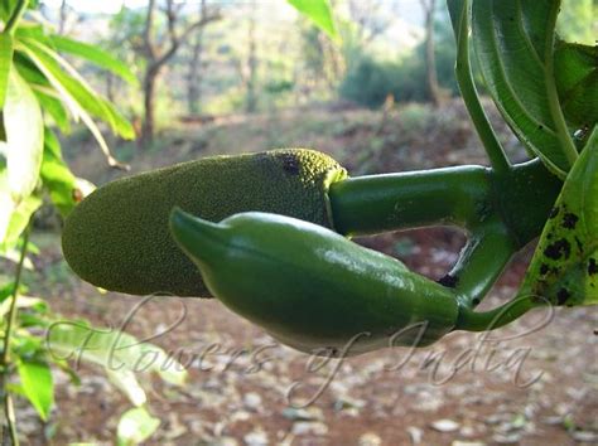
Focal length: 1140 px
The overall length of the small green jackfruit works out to 0.09 m.
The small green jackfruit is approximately 0.04 m in width.
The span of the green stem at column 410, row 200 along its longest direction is 0.05 m.
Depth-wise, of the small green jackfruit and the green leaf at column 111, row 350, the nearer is the small green jackfruit.
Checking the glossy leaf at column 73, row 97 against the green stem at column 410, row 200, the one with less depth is the green stem.
